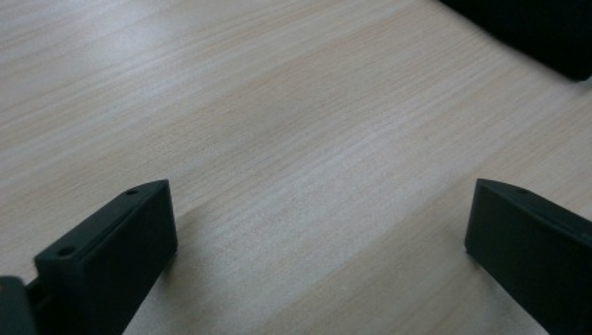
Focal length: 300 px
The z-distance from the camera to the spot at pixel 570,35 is 0.140 m.
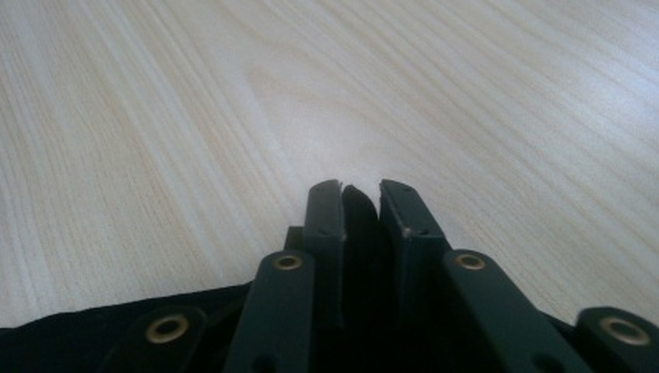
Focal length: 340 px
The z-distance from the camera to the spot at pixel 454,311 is 0.063 m.
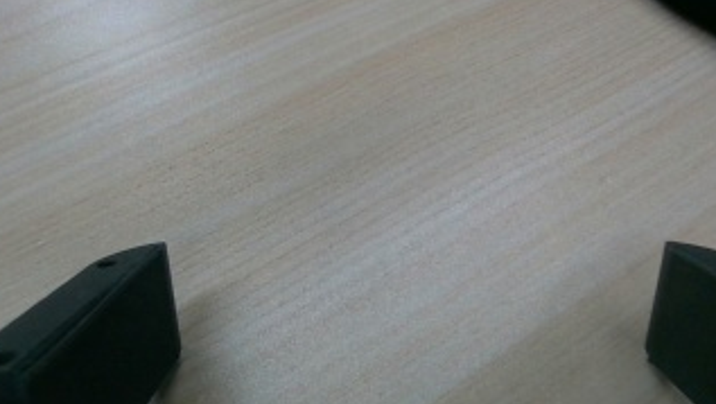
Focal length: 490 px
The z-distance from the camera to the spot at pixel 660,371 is 0.094 m.
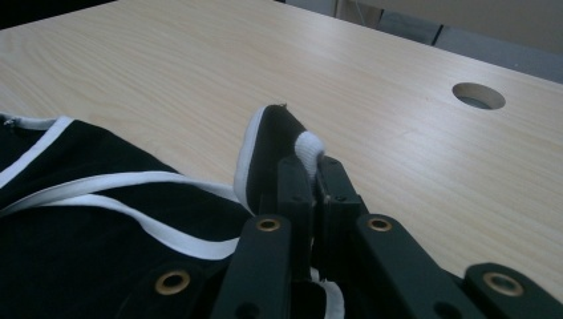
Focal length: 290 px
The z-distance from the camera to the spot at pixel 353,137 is 0.251 m.
